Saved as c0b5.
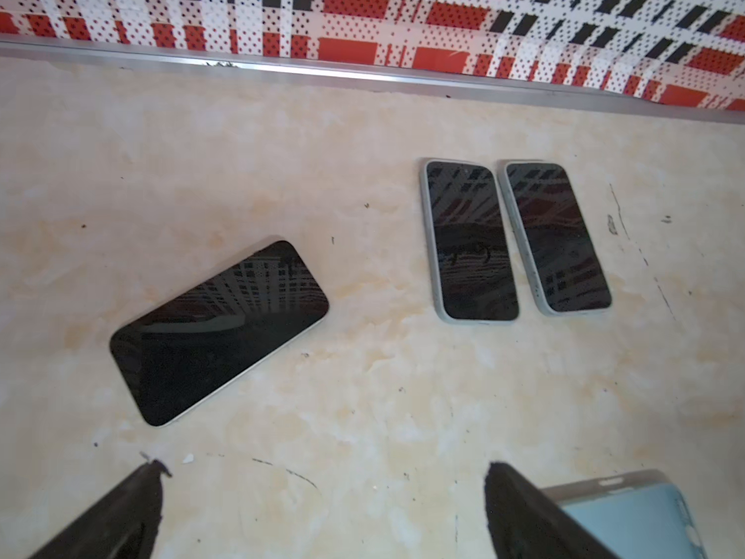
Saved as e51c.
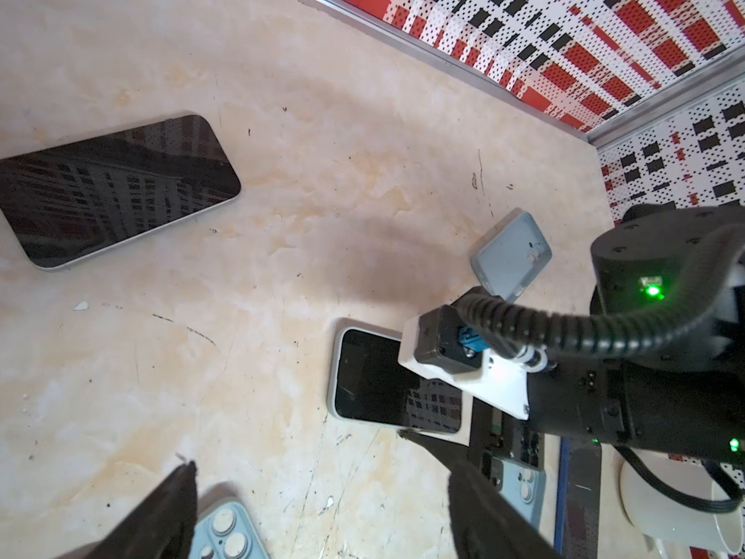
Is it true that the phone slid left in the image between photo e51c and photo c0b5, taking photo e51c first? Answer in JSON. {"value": "no"}
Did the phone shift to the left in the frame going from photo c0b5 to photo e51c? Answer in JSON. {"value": "yes"}
